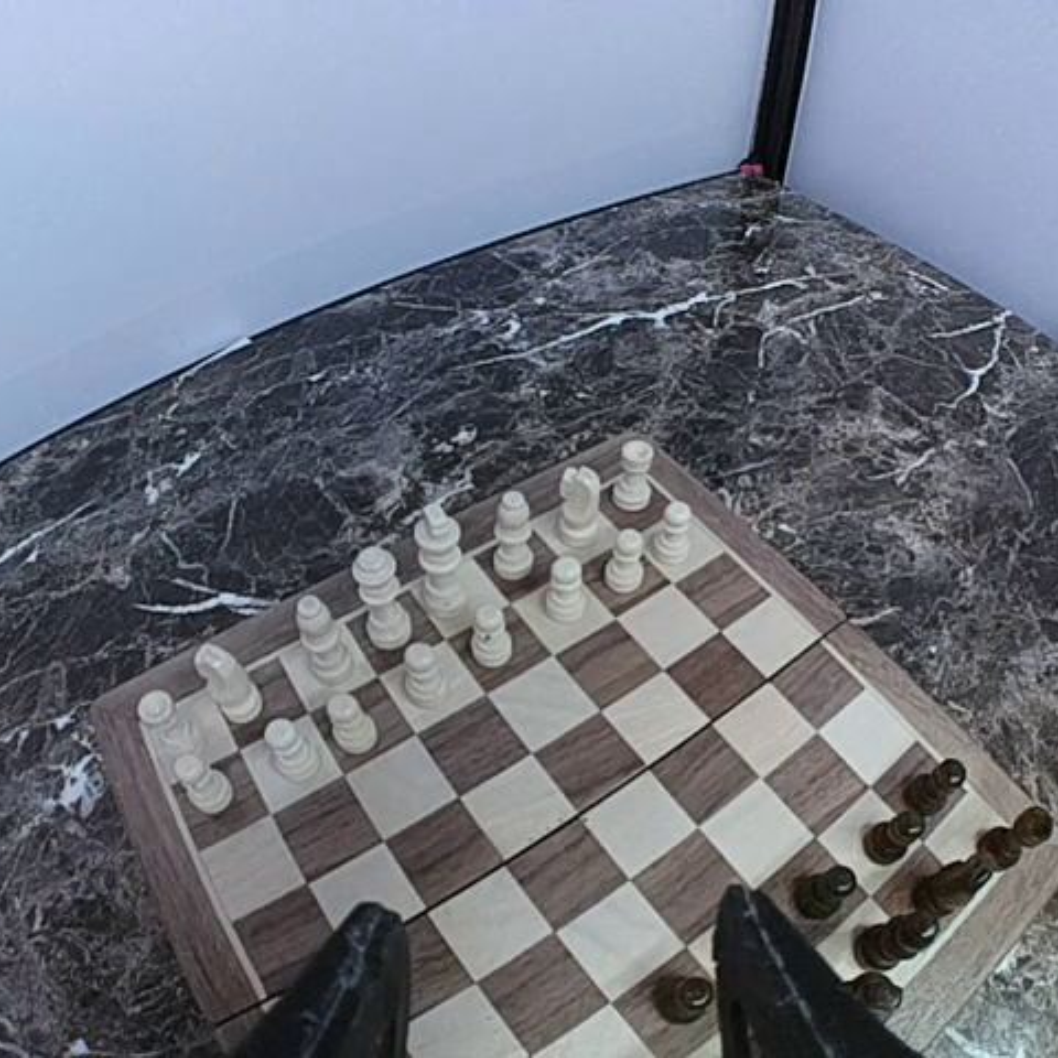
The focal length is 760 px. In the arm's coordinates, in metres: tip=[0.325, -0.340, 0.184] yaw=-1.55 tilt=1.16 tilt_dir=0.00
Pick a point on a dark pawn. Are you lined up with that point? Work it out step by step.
Dark pawn: at (821, 893)
Going straight down, the gripper lands at: (541, 1026)
Error right in the picture ≈ 0.089 m
Error up in the picture ≈ 0.036 m
Picture right, in the arm's axes = (cos(yaw), sin(yaw)) = (cos(-1.55), sin(-1.55)) = (0.021, -1.000)
Picture up, in the arm's axes = (-sin(yaw), cos(yaw)) = (1.000, 0.021)
Move = error right × picture right + error up × picture up = 0.089 × (0.021, -1.000) + 0.036 × (1.000, 0.021) = (0.038, -0.088) m
Target = tip + move = (0.325, -0.340) + (0.038, -0.088) = (0.363, -0.428) m
Length of the move = √(0.038² + (-0.088)²) = 0.096 m
Lined up (within 0.02 m)? 0.096 ≥ 0.02, so no
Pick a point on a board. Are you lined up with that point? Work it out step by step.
Board: at (668, 748)
Going straight down, the gripper lands at: (541, 1026)
Error right in the picture ≈ 0.046 m
Error up in the picture ≈ 0.099 m
Picture right, in the arm's axes = (cos(yaw), sin(yaw)) = (cos(-1.55), sin(-1.55)) = (0.021, -1.000)
Picture up, in the arm's axes = (-sin(yaw), cos(yaw)) = (1.000, 0.021)
Move = error right × picture right + error up × picture up = 0.046 × (0.021, -1.000) + 0.099 × (1.000, 0.021) = (0.100, -0.044) m
Target = tip + move = (0.325, -0.340) + (0.100, -0.044) = (0.425, -0.384) m
Length of the move = √(0.100² + (-0.044)²) = 0.109 m
Lined up (within 0.02 m)? 0.109 ≥ 0.02, so no
